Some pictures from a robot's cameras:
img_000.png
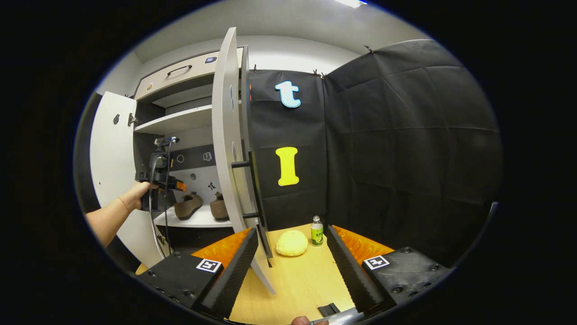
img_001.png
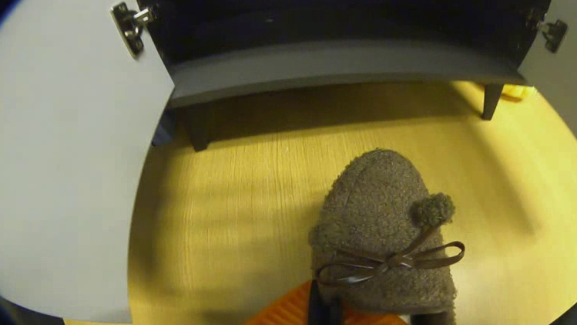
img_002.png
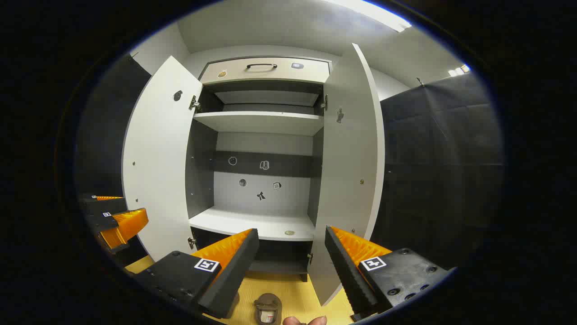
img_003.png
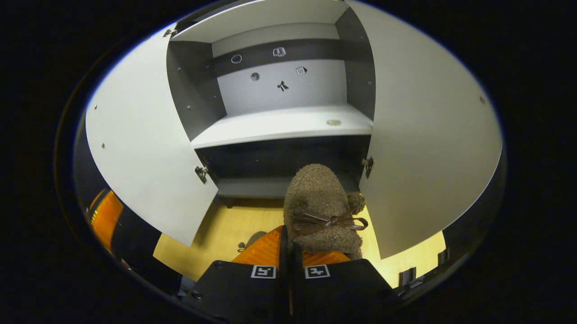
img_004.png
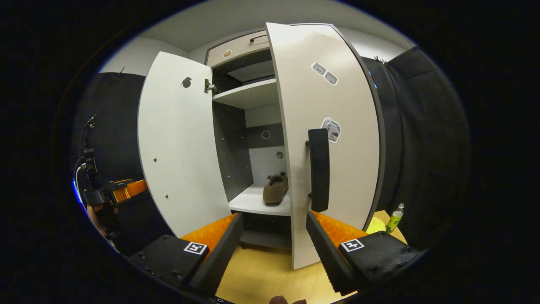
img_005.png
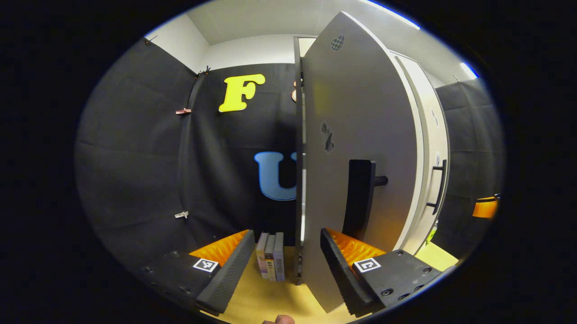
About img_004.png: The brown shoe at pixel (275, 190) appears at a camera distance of 46.1 centimeters.
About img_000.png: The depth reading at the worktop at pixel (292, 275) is 47.7 centimeters.
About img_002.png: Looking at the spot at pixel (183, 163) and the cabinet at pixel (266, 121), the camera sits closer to the spot at pixel (183, 163).
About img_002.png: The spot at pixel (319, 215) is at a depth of 41.5 centimeters.
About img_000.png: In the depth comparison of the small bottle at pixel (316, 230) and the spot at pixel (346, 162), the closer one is the small bottle at pixel (316, 230).
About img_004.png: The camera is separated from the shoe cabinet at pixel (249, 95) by 45.2 centimeters.
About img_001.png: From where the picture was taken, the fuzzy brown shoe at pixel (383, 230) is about 12.6 centimeters away.
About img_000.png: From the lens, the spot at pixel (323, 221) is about 126.9 centimeters away.
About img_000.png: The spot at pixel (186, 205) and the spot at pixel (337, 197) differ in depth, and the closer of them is the spot at pixel (186, 205).
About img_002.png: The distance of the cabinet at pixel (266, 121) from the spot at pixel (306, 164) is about 32.5 centimeters.
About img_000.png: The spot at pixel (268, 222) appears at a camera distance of 107.8 centimeters.
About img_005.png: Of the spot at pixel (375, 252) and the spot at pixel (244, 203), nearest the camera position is the spot at pixel (375, 252).
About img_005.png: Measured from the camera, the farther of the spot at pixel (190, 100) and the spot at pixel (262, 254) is the spot at pixel (190, 100).
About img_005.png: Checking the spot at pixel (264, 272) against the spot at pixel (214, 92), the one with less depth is the spot at pixel (264, 272).
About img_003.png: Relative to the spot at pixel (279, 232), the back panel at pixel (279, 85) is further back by 33.8 centimeters.
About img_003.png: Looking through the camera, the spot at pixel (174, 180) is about 26.7 centimeters away.
